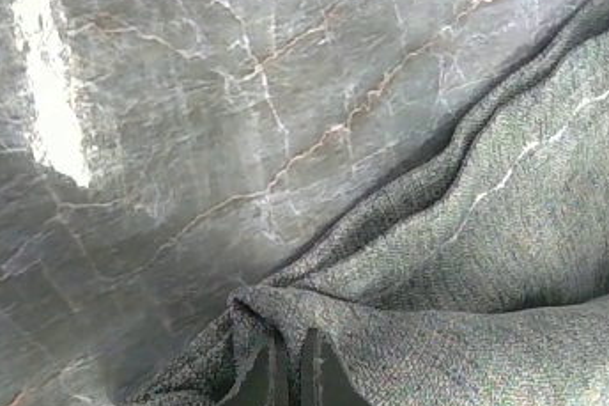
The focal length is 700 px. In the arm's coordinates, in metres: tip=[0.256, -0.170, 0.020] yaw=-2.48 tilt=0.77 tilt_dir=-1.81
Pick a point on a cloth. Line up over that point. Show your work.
Cloth: at (501, 298)
Where the gripper would land: (258, 320)
Gap right in the picture ≈ 0.086 m
Gap up in the picture ≈ -0.020 m, after correcting for the viewing angle (in raw pixels, the point is above the landing spot)
Picture right, in the arm's axes = (cos(yaw), sin(yaw)) = (cos(-2.48), sin(-2.48)) = (-0.789, -0.614)
Picture up, in the arm's axes = (-sin(yaw), cos(yaw)) = (0.614, -0.789)
Move = gap right × picture right + gap up × picture up = 0.086 × (-0.789, -0.614) + (-0.020) × (0.614, -0.789) = (-0.080, -0.037) m
New position = tip + move = (0.256, -0.170) + (-0.080, -0.037) = (0.176, -0.207) m
Distance to move = √((-0.080)² + (-0.037)²) = 0.088 m
Lined up before moving (within 0.02 m)? 0.088 ≥ 0.02, so no
